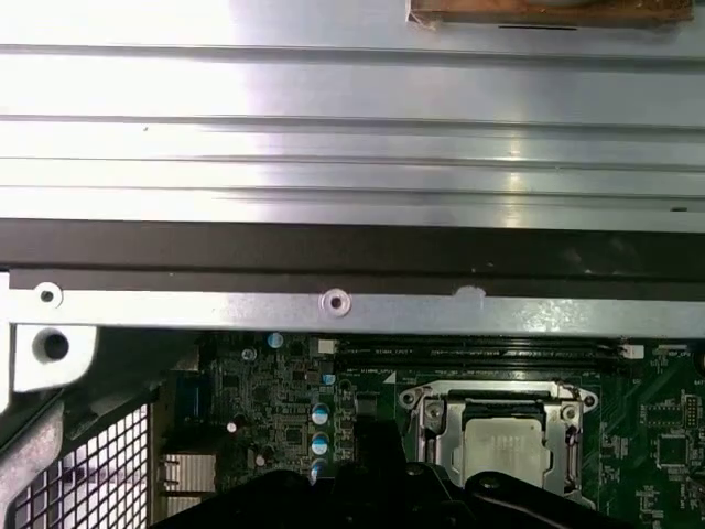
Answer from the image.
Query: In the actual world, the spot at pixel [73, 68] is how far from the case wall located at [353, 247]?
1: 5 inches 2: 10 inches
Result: 2
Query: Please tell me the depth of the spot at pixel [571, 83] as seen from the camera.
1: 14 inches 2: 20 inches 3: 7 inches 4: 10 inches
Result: 4
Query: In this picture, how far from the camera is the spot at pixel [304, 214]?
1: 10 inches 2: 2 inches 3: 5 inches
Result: 1
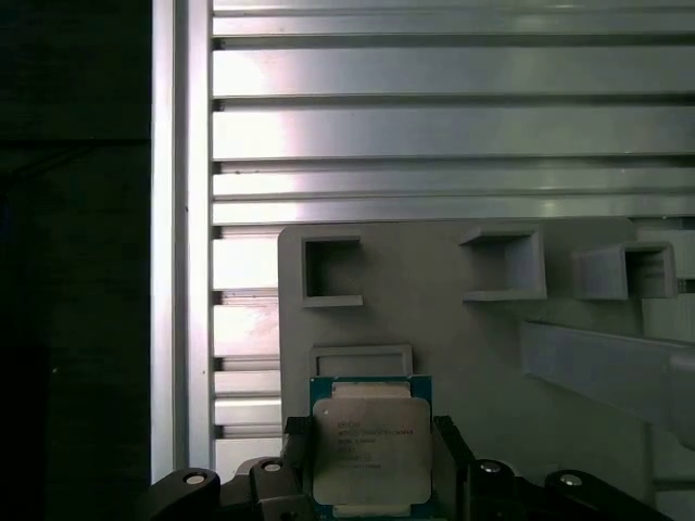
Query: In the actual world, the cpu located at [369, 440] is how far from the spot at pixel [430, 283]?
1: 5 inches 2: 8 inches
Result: 1
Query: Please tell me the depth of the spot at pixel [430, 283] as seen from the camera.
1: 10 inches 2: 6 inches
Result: 1
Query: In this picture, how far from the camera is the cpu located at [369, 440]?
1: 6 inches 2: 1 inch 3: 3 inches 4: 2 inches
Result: 1
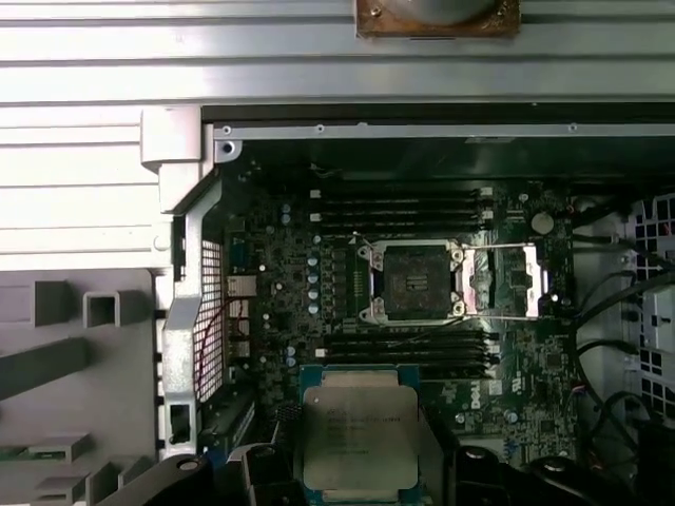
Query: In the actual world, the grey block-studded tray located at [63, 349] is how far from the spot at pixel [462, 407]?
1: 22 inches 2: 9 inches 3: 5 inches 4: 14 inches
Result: 4
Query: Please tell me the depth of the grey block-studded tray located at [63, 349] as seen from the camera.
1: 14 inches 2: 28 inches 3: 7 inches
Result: 1
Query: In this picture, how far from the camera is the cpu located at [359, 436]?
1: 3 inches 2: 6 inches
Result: 2
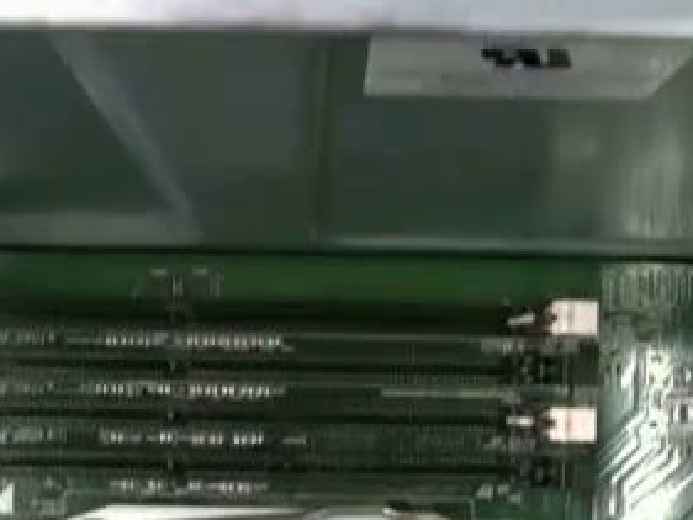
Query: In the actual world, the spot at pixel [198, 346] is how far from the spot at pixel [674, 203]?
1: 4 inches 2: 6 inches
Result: 1
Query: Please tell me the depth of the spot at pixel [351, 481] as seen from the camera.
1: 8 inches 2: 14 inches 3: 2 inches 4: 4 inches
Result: 1
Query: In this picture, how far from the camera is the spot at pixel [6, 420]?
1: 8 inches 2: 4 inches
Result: 1
